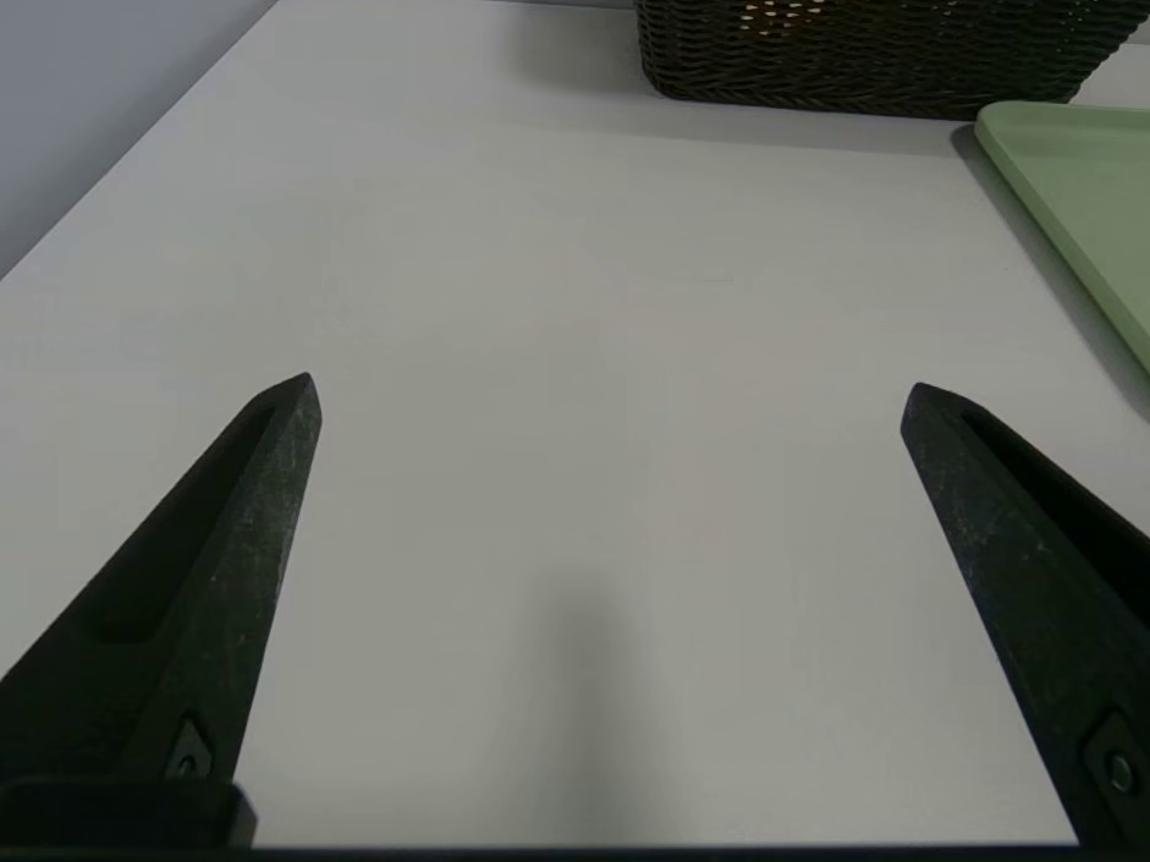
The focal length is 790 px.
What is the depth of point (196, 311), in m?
0.291
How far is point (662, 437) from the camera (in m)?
0.252
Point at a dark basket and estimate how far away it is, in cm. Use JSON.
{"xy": [891, 55], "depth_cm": 40.6}
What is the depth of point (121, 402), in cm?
25.4
